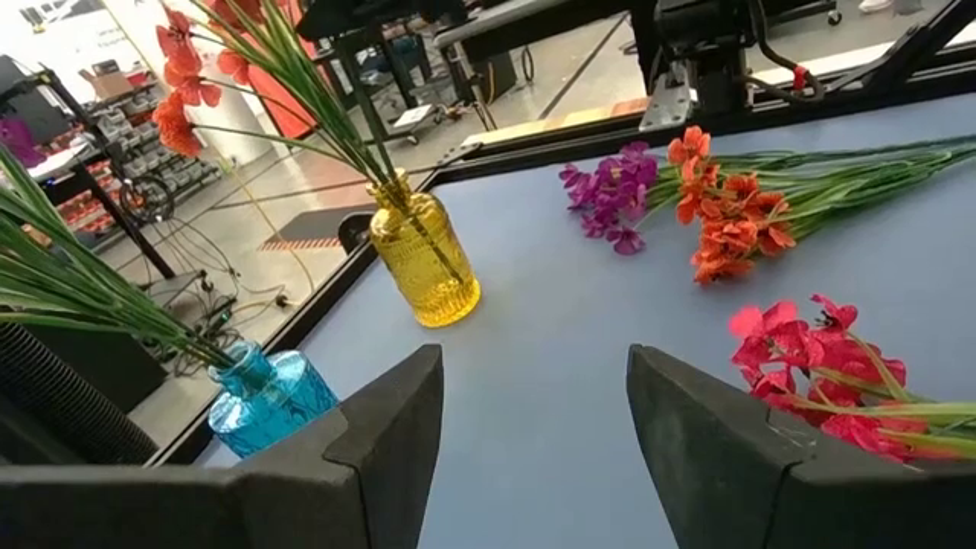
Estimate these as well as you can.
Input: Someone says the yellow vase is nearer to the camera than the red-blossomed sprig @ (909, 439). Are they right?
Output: no
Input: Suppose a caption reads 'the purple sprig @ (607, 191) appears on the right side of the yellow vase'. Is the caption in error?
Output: no
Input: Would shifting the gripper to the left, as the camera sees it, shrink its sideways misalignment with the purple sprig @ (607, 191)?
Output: no
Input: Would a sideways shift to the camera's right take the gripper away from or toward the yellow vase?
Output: away from
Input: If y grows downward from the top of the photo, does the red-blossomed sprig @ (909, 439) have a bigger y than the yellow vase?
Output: yes
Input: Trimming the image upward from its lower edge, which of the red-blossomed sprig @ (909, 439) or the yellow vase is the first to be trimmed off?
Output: the red-blossomed sprig
